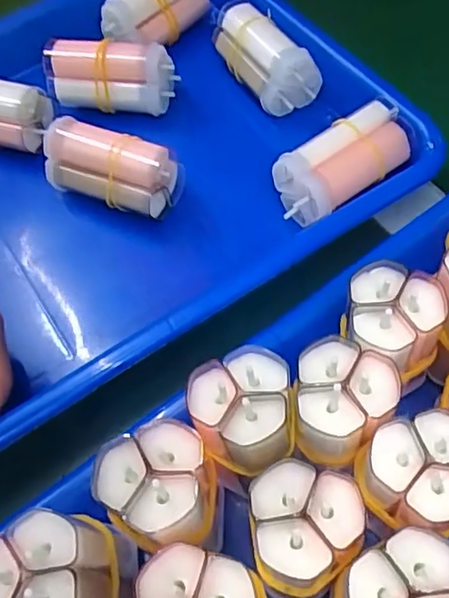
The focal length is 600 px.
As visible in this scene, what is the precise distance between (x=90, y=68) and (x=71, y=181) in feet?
0.24

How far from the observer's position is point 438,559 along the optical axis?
0.541 feet

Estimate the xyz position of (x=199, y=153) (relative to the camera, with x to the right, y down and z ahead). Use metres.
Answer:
(-0.014, -0.083, 0.345)

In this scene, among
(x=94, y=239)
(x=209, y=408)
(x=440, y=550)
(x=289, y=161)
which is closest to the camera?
(x=440, y=550)

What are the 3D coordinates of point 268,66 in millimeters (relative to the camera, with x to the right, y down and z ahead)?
(24, -125, 325)

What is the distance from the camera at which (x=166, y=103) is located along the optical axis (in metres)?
0.35

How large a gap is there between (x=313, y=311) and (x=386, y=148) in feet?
0.33

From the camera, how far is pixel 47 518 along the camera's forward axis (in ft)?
0.59

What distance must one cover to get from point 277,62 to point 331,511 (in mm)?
239

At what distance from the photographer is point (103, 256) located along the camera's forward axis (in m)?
0.33

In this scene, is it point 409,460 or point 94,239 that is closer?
point 409,460

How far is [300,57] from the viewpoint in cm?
32.0

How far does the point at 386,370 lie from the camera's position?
0.644ft

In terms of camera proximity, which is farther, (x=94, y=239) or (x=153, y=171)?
(x=94, y=239)

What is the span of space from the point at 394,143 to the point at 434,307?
0.12m

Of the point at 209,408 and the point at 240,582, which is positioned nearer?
the point at 240,582

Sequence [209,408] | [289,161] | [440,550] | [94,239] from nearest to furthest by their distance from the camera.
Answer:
[440,550] < [209,408] < [289,161] < [94,239]

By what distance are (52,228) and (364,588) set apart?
25.6 centimetres

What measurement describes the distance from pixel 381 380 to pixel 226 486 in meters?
0.08

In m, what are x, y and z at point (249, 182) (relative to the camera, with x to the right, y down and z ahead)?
(0.014, -0.062, 0.323)

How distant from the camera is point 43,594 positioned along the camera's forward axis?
17.4 cm

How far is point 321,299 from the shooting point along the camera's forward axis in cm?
24.6

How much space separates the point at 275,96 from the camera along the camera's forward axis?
0.33 m
